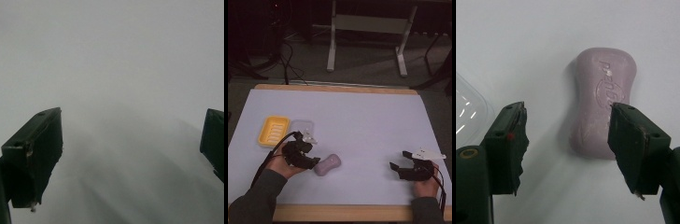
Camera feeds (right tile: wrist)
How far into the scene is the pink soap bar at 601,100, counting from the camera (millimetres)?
154 millimetres.
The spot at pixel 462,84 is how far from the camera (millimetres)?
182 millimetres.
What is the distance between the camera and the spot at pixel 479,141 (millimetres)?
169 millimetres.
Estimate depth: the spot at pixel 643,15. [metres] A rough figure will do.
0.22 metres.
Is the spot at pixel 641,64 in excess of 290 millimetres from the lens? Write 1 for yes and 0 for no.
0
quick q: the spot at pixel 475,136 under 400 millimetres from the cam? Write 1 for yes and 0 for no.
1
